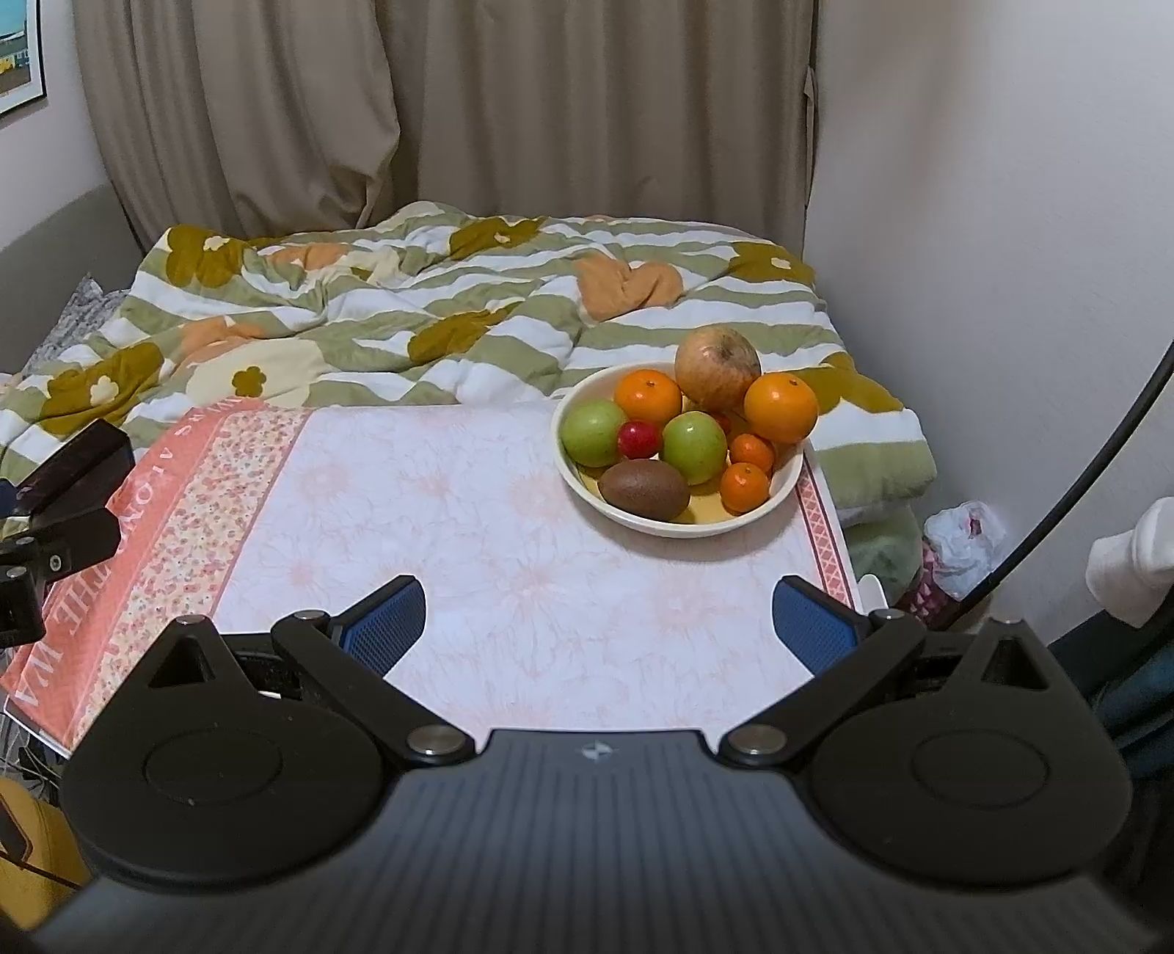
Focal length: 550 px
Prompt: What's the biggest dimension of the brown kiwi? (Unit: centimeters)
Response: 6cm

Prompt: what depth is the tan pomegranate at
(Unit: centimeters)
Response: 42cm

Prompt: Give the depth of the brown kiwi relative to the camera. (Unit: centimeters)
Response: 37cm

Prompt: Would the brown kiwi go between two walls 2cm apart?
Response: no

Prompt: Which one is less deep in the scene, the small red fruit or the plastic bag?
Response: the small red fruit

